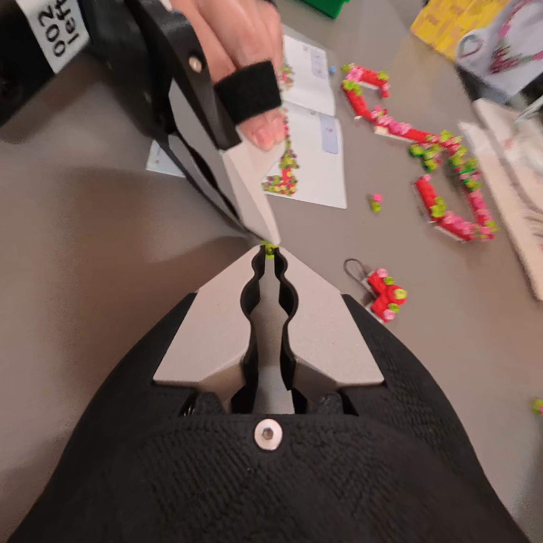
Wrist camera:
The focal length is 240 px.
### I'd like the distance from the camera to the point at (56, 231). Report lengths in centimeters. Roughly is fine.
The point at (56, 231) sits about 14cm away.

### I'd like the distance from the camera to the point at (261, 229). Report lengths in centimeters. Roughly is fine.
The point at (261, 229) sits about 15cm away.

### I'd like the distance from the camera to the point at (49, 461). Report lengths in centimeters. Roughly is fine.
The point at (49, 461) sits about 11cm away.

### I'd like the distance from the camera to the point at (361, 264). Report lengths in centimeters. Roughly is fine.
The point at (361, 264) sits about 20cm away.

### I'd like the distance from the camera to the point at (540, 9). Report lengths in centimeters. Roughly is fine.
The point at (540, 9) sits about 36cm away.

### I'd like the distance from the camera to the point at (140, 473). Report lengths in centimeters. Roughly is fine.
The point at (140, 473) sits about 4cm away.

